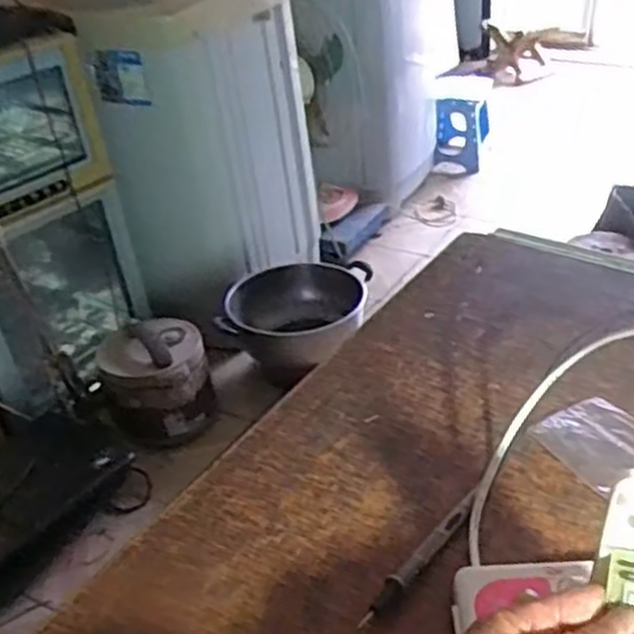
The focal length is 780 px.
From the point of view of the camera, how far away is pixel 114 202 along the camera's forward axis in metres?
1.692

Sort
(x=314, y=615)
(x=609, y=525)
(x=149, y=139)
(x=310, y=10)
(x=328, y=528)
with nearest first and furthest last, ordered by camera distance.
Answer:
(x=609, y=525), (x=314, y=615), (x=328, y=528), (x=149, y=139), (x=310, y=10)

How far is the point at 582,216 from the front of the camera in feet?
8.885

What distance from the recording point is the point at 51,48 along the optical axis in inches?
58.92

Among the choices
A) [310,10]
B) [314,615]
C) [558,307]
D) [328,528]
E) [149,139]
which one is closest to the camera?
[314,615]

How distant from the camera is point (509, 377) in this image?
0.533 metres

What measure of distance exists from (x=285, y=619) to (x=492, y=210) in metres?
2.436

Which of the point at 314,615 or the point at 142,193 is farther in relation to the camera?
the point at 142,193

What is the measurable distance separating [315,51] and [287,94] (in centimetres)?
34.5

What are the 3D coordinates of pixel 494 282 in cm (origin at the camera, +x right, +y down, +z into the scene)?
(14.7, -2.8, 64.2)

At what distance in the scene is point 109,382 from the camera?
175.0 centimetres

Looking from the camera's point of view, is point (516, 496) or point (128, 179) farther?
point (128, 179)

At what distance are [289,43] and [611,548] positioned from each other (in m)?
1.773

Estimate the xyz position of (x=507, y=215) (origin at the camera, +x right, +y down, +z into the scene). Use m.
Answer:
(0.649, -0.339, 2.656)

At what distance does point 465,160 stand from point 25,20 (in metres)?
1.725

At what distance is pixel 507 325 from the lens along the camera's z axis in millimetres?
586

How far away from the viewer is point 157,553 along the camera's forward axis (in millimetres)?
424

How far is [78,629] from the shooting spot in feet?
1.267

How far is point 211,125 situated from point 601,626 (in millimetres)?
1571

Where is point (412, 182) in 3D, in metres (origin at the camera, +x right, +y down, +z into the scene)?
(0.323, -0.442, 2.660)

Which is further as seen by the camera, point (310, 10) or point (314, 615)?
point (310, 10)

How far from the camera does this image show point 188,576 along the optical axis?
41.1cm

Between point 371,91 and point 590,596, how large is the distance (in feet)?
7.204
